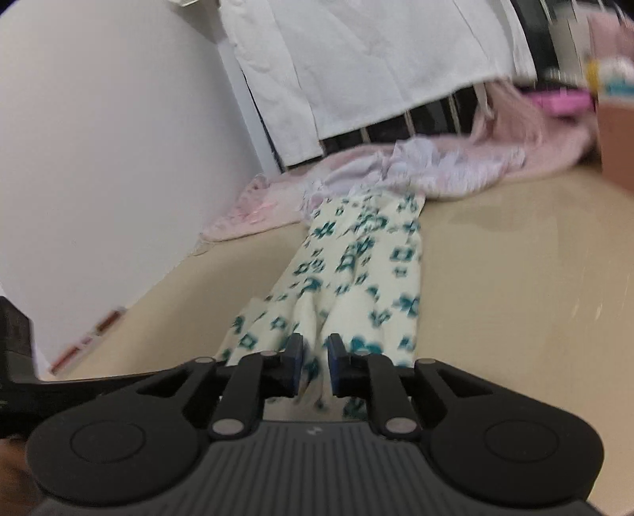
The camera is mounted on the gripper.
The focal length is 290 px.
Q1. distance from the surface at x=339, y=200 to the cream cloth located at x=357, y=270 in cm? Answer in a sentence.
A1. It comes to 18.7 cm.

Q2. distance from the surface at x=251, y=154 to the surface at x=536, y=219 in cm? Answer in a sentence.
A2. It comes to 86.8 cm.

Q3. distance from the surface at x=556, y=153 to the surface at x=547, y=109 in cm? Answer in a sentence.
A3. It comes to 11.4 cm.

Q4. distance from the surface at x=96, y=323 to the surface at x=202, y=157 in cm? Answer in a sentence.
A4. It comes to 51.1 cm.

Q5. Is the cream cloth located at x=357, y=270 nearer the camera than the surface at x=339, y=200 is? Write 1 for yes and 0 for no.
A5. 1

